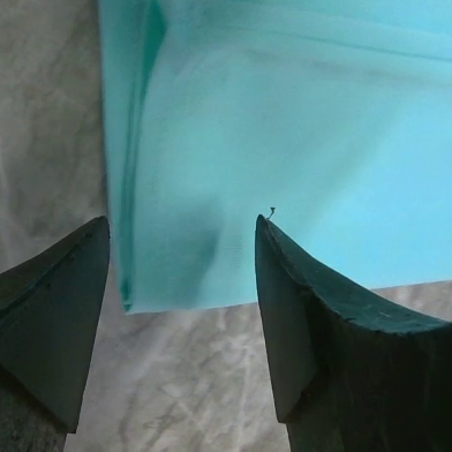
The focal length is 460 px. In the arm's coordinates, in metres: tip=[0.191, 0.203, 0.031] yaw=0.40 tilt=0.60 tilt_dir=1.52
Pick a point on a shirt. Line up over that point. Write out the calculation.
Shirt: at (302, 129)
Spot straight below the gripper: (165, 204)
Gap right in the picture ~ 0.054 m
Gap up in the picture ~ 0.025 m
Picture right, in the arm's axes = (cos(yaw), sin(yaw)) = (cos(0.40), sin(0.40)) = (0.921, 0.389)
Picture up, in the arm's axes = (-sin(yaw), cos(yaw)) = (-0.389, 0.921)
Move = gap right * picture right + gap up * picture up = 0.054 * (0.921, 0.389) + 0.025 * (-0.389, 0.921) = (0.040, 0.044) m
Goal = tip + move = (0.191, 0.203) + (0.040, 0.044) = (0.231, 0.247) m
Length of the move = sqrt(0.040**2 + 0.044**2) = 0.059 m
Lined up already (within 0.02 m)? 0.059 >= 0.02, so no
